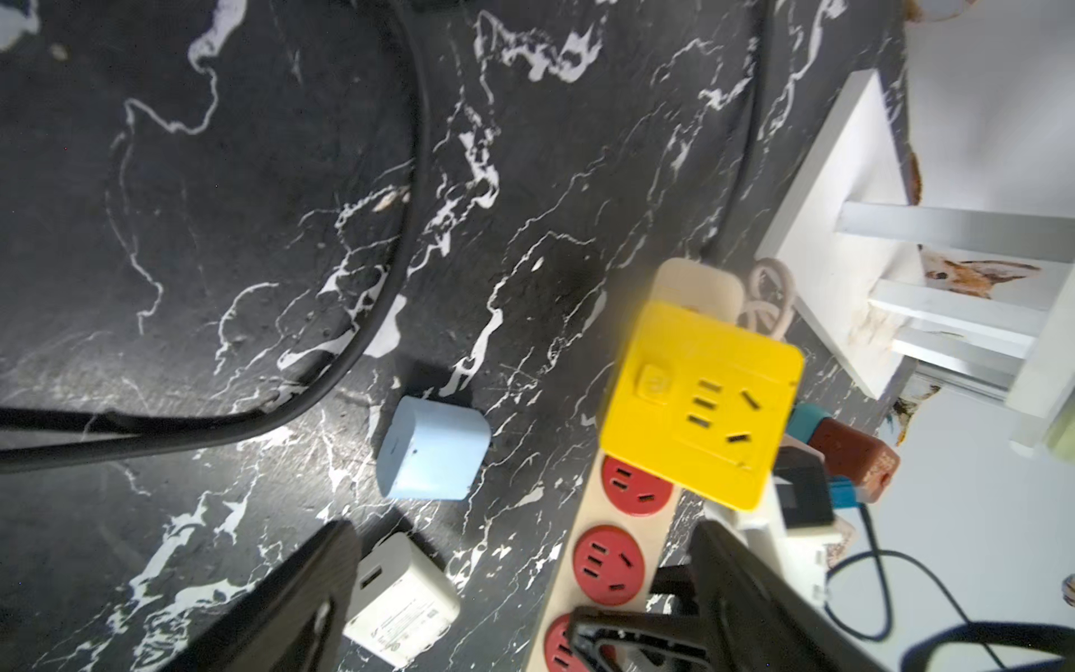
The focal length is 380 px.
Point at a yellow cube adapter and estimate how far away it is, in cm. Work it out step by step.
Location: (707, 383)
Edge pixels: (673, 481), (729, 323)
Size in pixels = sqrt((729 - 673)^2 + (481 - 323)^2) = 168 px
Physical size: about 5.7 cm
Distance = focal length * physical size / size in pixels = 380 * 5.7 / 168 = 12.9 cm
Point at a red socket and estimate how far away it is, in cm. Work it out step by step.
Location: (610, 563)
Edge pixels: (590, 529), (626, 601)
Size in pixels = sqrt((626 - 590)^2 + (601 - 529)^2) = 80 px
Physical size: about 3.9 cm
Distance = focal length * physical size / size in pixels = 380 * 3.9 / 80 = 18.5 cm
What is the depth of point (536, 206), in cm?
19.1
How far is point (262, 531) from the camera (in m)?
0.17
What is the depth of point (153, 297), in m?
0.13
